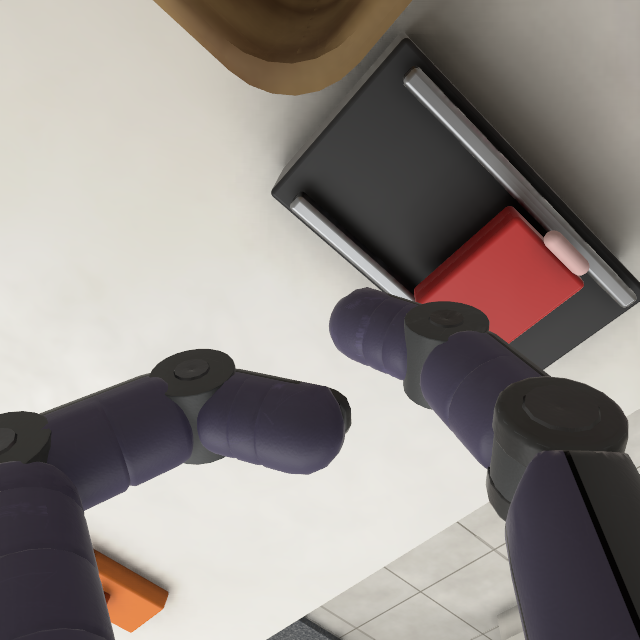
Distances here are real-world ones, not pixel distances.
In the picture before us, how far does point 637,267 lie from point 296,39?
0.205 meters

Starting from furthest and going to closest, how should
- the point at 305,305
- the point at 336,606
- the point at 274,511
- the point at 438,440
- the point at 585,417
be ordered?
the point at 336,606 > the point at 274,511 > the point at 438,440 > the point at 305,305 > the point at 585,417

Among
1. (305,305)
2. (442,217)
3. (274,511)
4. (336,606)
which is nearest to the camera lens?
(442,217)

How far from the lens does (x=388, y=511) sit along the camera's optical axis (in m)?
0.348

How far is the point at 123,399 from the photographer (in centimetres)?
9.7

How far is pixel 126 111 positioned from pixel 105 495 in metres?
0.194

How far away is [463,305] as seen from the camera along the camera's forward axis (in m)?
0.121

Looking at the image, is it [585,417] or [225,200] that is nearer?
[585,417]

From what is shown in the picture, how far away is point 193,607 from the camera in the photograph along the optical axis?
0.414 meters

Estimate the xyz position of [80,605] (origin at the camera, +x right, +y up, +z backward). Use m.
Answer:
(-0.028, -0.034, -0.066)

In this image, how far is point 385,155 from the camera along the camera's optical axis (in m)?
0.207

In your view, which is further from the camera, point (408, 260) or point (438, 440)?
point (438, 440)

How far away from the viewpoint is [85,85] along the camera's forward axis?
0.237 meters

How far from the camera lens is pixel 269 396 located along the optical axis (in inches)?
3.84

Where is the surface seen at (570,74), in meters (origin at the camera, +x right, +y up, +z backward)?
(0.098, 0.096, -0.220)

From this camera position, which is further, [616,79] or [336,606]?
[336,606]

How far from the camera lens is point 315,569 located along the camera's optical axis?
0.381 metres

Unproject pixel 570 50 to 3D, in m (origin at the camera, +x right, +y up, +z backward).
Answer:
(0.096, 0.103, -0.216)

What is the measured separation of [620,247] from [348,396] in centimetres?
15.1

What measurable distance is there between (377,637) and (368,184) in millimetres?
2089

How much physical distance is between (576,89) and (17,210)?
0.830 ft

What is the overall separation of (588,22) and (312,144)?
113mm

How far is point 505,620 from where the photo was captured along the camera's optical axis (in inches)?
70.55
